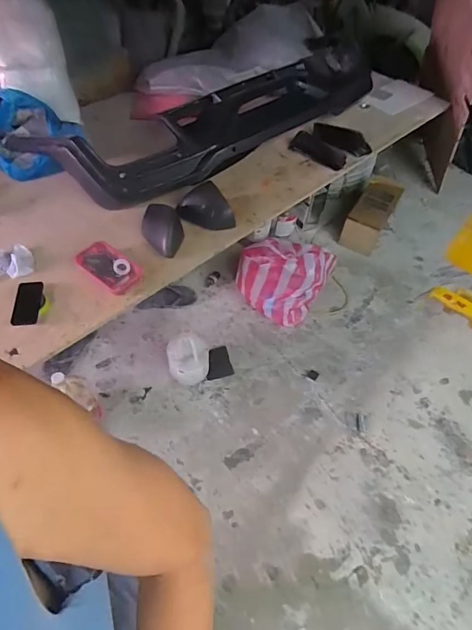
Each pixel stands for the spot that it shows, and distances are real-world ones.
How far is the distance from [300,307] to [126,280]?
78.4cm

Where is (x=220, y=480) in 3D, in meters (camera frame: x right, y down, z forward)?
(-0.051, 0.561, 1.370)

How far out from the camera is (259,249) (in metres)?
1.597

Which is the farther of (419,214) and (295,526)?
(419,214)

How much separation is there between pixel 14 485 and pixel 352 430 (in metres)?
1.454

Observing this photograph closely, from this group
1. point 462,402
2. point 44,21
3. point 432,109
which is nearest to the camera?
point 44,21

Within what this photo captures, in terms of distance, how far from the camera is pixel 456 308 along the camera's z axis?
2.459 feet

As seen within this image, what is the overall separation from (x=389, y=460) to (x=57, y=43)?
1904mm

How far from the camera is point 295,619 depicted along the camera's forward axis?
1.143 metres

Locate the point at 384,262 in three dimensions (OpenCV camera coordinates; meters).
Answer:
(0.719, -0.254, 1.964)

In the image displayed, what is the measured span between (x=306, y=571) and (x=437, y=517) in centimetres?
46.9

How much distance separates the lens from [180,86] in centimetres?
175.2

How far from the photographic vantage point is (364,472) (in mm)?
1406

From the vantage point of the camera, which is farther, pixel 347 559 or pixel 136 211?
pixel 136 211

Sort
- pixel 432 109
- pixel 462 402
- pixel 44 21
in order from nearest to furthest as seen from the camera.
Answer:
pixel 44 21 < pixel 462 402 < pixel 432 109

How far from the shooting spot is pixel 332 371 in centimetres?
161.9

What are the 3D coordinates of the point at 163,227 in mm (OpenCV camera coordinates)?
(-254, -310, 1429)

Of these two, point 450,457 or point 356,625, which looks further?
point 450,457

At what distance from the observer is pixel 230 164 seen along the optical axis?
1625 millimetres

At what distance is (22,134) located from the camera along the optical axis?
5.160 feet

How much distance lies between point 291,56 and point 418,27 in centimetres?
90.2

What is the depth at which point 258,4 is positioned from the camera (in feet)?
7.268

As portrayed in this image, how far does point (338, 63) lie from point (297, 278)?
122.3cm
